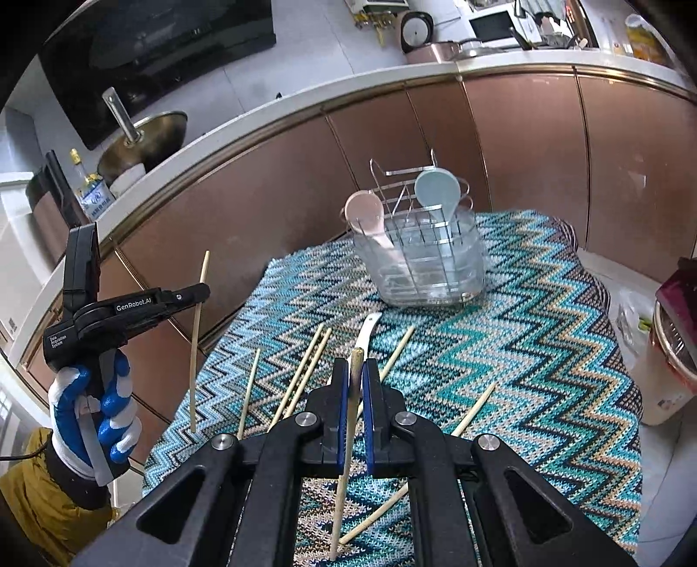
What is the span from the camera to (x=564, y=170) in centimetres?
61.8

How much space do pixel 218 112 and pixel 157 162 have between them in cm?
45.0

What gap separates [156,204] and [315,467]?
0.582m

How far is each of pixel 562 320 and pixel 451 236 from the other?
15.4 centimetres

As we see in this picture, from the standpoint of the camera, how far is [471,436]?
0.621 feet

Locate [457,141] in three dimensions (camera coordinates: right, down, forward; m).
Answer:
(0.363, -0.550, 0.785)

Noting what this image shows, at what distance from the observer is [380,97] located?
58.5cm

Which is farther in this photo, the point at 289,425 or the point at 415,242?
the point at 415,242

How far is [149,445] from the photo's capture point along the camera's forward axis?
21.51 inches

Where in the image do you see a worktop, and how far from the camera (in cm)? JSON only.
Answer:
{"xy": [566, 349], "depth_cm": 20.0}

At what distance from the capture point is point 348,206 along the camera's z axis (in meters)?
0.297

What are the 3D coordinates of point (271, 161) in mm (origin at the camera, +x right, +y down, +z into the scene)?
(-185, -301, 523)

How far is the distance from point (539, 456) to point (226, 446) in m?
0.220

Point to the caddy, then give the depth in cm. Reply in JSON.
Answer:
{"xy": [429, 265], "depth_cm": 27.7}

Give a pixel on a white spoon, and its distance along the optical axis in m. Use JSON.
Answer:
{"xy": [368, 332], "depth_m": 0.318}

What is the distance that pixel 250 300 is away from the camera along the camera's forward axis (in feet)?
1.712

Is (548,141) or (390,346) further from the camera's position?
(548,141)

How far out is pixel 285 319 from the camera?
42.6cm

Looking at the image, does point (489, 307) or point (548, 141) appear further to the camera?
point (548, 141)

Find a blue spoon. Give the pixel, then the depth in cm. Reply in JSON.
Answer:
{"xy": [437, 189], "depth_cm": 26.1}

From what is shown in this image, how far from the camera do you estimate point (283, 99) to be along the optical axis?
46.5cm

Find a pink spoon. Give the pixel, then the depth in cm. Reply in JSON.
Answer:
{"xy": [365, 214], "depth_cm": 30.7}
